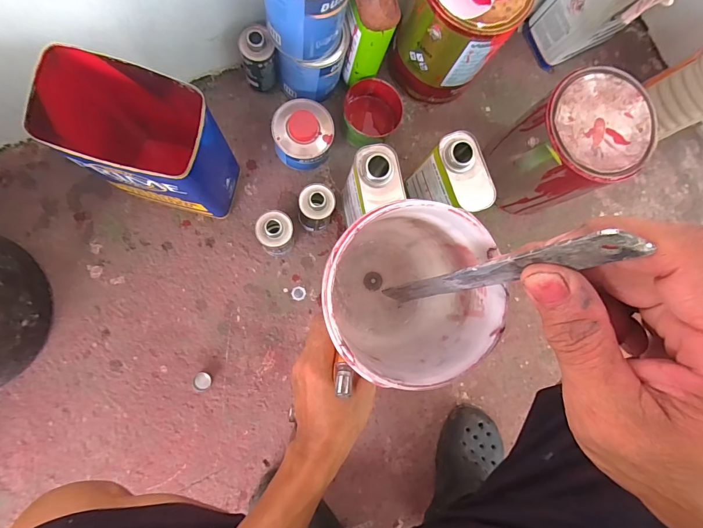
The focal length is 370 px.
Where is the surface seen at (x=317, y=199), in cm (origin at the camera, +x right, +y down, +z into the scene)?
(-5.0, -9.5, 54.9)

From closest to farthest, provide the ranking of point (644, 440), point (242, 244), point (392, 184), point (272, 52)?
1. point (644, 440)
2. point (392, 184)
3. point (272, 52)
4. point (242, 244)

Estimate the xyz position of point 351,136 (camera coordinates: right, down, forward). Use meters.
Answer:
(0.000, -0.219, 0.644)

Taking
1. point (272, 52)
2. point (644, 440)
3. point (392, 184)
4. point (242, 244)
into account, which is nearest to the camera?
point (644, 440)

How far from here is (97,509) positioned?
31.6 centimetres

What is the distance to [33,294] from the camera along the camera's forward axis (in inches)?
21.64

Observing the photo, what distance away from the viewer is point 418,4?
540 mm

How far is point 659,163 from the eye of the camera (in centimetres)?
76.3

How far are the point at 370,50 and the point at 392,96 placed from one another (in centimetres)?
9.1

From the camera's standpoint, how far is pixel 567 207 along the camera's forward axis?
0.730 meters

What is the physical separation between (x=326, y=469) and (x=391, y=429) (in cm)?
34.5

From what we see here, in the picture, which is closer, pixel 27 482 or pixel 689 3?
pixel 27 482

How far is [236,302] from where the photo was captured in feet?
2.066

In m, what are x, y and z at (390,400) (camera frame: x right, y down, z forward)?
(0.069, 0.239, 0.654)

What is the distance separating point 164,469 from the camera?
0.593 meters

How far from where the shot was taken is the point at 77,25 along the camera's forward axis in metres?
0.472

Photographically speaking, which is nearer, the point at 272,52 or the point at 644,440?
the point at 644,440

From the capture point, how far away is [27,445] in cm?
57.1

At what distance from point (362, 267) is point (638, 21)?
91.1cm

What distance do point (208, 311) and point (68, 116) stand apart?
1.070 feet

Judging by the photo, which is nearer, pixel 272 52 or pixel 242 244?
pixel 272 52

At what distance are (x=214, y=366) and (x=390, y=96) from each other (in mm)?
540
